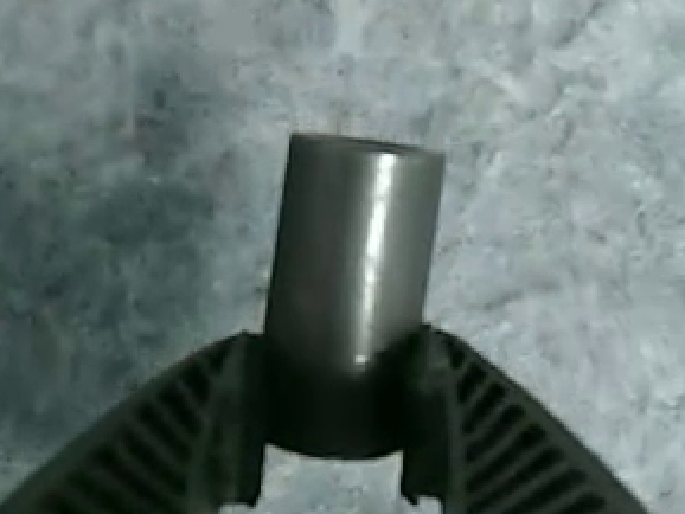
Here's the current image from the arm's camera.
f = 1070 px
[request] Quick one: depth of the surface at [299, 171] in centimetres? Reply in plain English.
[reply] Depth: 12.0 centimeters.
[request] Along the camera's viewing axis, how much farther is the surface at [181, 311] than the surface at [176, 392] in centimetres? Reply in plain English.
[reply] 6.6 centimeters behind.
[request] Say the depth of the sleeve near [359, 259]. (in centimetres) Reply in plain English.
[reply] 11.6 centimeters.
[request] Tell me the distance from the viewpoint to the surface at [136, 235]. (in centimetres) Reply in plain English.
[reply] That's 18.0 centimeters.
